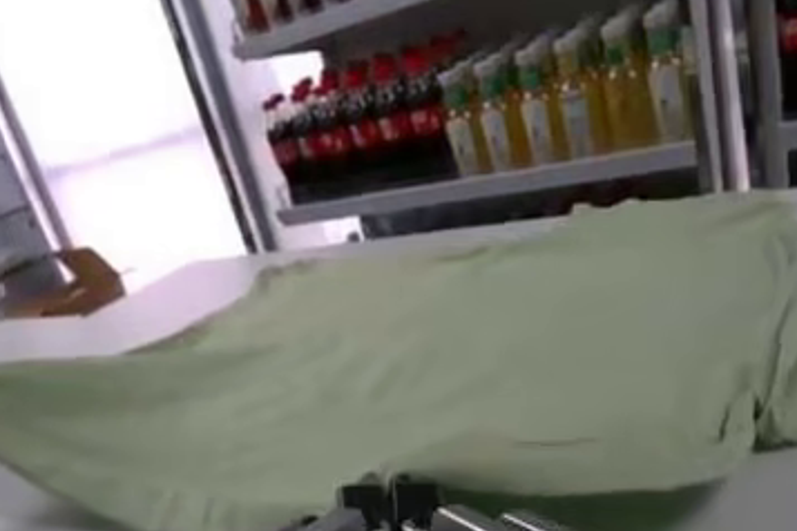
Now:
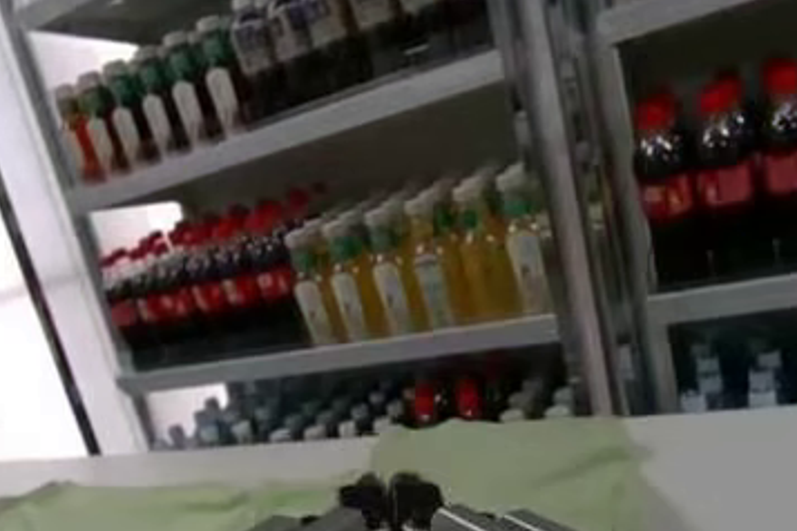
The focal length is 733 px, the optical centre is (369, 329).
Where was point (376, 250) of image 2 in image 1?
[523, 88]
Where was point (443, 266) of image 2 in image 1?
[586, 101]
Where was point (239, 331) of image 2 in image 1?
[392, 165]
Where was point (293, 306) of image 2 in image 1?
[443, 141]
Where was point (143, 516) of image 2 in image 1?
[400, 268]
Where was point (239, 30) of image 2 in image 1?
out of view
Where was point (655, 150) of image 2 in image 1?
out of view
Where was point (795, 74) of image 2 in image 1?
out of view
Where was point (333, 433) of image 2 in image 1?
hidden
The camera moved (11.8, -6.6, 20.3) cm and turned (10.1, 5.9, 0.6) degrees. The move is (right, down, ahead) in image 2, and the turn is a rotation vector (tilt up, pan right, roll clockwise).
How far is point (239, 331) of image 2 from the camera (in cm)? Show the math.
In image 1: (392, 165)
Lens distortion: small
With the camera's turn undone = (392, 165) rotated by (-10.1, -5.9, -0.6) degrees = (316, 297)
Parallax in x = 316 − 239 = 77 px
Pixels from centre = 316 − 369 = -53 px
Depth = (focal length × move right − pixels from centre × move ahead) ÷ parallax = (733 × 11.8 − (-53) × 20.3) ÷ 77 = (8649.4 − (-1075.9)) ÷ 77 = 9725.3 ÷ 77 = 126.3 cm
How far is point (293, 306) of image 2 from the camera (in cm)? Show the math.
In image 1: (443, 141)
Lens distortion: small
With the camera's turn undone = (443, 141) rotated by (-10.1, -5.9, -0.6) degrees = (365, 274)
Parallax in x = 365 − 293 = 72 px
Pixels from centre = 365 − 369 = -4 px
Depth = (focal length × move right − pixels from centre × move ahead) ÷ parallax = (733 × 11.8 − (-4) × 20.3) ÷ 72 = (8649.4 − (-81.2)) ÷ 72 = 8730.6 ÷ 72 = 121.3 cm
